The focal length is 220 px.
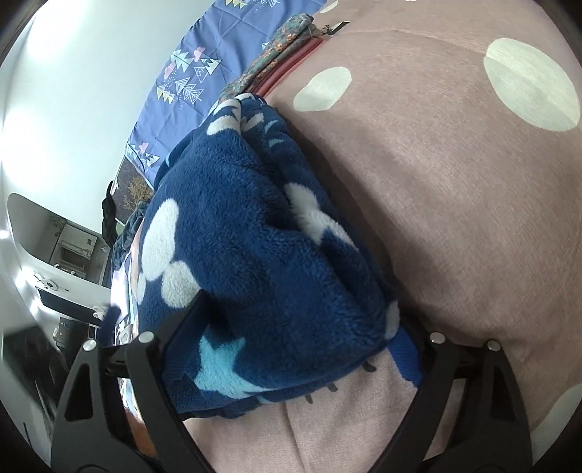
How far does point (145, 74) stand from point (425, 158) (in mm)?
1408

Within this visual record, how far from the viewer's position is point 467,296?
6.6 centimetres

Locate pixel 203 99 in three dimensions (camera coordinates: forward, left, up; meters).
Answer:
(0.847, 0.403, 0.609)

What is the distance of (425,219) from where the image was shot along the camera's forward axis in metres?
0.09

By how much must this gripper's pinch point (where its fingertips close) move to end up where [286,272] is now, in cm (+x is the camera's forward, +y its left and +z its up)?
(-4.7, 0.3, 2.1)

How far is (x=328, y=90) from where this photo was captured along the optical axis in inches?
6.63

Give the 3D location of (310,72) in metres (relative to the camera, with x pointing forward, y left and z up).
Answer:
(0.209, -0.022, 0.181)

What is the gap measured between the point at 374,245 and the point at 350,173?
48 mm

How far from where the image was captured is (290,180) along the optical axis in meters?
0.11

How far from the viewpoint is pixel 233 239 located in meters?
0.09

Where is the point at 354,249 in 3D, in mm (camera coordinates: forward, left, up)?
(84, -24, -7)

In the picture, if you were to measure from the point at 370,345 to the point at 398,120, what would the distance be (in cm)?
11.9

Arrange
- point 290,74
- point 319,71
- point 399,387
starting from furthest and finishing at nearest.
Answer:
point 290,74
point 319,71
point 399,387

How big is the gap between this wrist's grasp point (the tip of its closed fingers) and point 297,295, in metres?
0.05

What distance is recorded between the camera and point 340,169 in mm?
135

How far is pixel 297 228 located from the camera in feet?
0.30

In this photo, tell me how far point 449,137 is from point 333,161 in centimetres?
7.6

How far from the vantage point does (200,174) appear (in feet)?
0.36

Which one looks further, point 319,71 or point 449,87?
point 319,71

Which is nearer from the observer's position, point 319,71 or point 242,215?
point 242,215

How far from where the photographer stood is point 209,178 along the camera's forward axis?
0.11 metres

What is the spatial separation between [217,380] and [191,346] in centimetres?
2.5

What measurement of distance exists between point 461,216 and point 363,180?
0.06 metres

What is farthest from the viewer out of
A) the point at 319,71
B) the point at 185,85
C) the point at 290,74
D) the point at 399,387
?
the point at 185,85

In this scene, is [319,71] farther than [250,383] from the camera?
Yes

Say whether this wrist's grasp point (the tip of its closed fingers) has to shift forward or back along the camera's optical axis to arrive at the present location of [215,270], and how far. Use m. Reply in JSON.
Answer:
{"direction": "back", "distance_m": 0.038}

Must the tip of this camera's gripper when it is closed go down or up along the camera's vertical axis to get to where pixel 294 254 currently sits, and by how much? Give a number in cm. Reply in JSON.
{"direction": "up", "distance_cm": 2.8}
